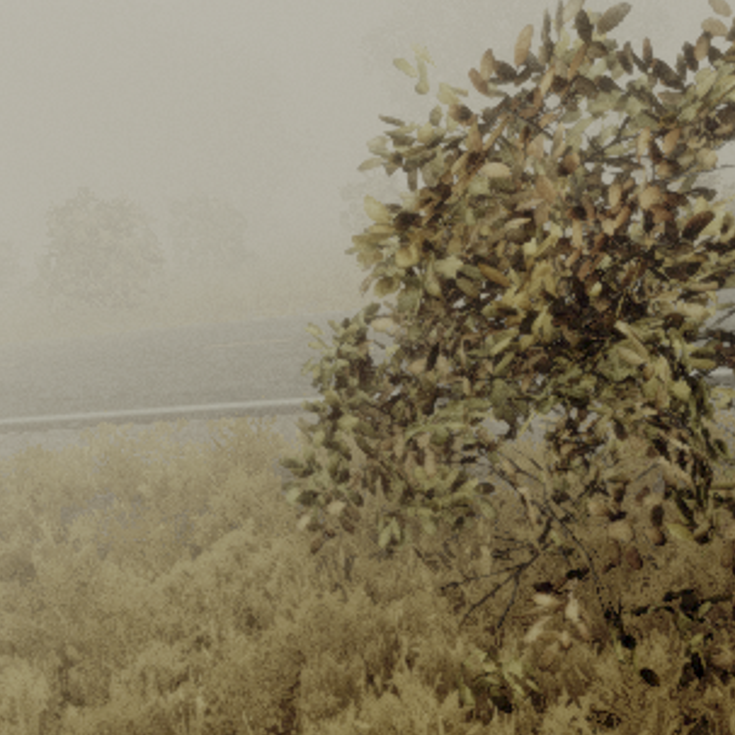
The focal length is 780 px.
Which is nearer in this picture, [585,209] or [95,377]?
[585,209]

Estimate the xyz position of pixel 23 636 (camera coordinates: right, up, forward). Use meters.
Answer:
(-2.37, -1.86, 5.54)

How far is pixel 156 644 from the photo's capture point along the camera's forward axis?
15.8 ft

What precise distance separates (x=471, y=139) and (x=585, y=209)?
676mm

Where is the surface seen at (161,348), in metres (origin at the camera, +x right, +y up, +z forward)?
(-3.94, 0.39, 15.22)

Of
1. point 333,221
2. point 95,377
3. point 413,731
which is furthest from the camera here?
point 333,221

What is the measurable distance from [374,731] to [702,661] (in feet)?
6.04

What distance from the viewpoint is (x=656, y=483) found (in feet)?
21.4

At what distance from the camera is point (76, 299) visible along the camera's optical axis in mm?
23314

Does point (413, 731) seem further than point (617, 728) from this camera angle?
No

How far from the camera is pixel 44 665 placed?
16.3 feet

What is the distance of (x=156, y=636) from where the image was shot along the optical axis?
521cm

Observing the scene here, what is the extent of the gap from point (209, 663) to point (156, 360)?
979cm

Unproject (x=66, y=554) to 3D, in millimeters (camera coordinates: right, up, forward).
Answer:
(-2471, -1537, 6587)

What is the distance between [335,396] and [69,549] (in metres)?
3.44

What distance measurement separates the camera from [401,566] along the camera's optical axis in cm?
589

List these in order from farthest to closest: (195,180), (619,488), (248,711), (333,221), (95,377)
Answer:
(333,221)
(195,180)
(95,377)
(248,711)
(619,488)

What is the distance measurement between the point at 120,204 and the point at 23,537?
17750 mm

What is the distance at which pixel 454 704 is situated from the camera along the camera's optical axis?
3.53 m
